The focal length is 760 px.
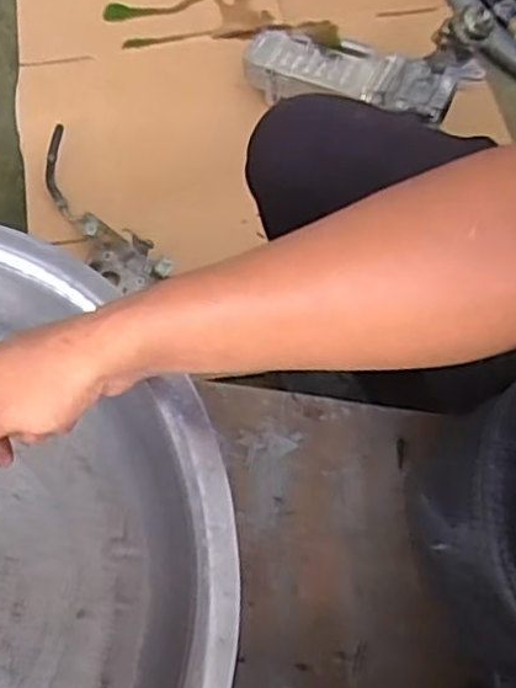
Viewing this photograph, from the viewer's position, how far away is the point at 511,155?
381 millimetres

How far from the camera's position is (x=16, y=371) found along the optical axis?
0.422 metres

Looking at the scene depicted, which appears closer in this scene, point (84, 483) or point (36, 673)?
point (36, 673)

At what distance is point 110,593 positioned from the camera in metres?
0.581

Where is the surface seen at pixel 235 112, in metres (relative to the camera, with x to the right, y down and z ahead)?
(-0.040, -0.395, 1.274)

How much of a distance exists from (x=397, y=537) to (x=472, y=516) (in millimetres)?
189

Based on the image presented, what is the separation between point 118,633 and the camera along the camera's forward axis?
0.565 m

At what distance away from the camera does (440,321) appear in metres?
0.401

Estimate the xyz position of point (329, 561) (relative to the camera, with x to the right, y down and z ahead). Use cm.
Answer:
(5.0, 16.6, 62.0)

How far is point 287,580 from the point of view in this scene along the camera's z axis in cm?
61.0

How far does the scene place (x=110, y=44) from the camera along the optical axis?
1336 millimetres

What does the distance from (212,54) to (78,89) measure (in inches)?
10.01

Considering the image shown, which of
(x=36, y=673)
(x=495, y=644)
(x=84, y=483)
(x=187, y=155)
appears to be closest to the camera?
(x=495, y=644)

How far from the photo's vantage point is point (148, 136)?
3.989ft

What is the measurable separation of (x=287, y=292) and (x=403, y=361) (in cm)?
7.1

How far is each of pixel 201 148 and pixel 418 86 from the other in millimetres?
332

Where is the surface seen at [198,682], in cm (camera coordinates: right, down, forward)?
(-3.6, 18.6, 43.7)

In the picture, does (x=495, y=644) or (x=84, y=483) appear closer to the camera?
(x=495, y=644)

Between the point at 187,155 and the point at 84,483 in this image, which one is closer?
the point at 84,483

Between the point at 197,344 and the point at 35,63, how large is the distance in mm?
1084

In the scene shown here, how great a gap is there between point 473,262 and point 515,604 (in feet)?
0.603

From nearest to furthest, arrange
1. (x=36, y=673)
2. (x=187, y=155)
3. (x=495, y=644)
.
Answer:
(x=495, y=644), (x=36, y=673), (x=187, y=155)

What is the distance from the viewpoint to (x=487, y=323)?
0.399 metres
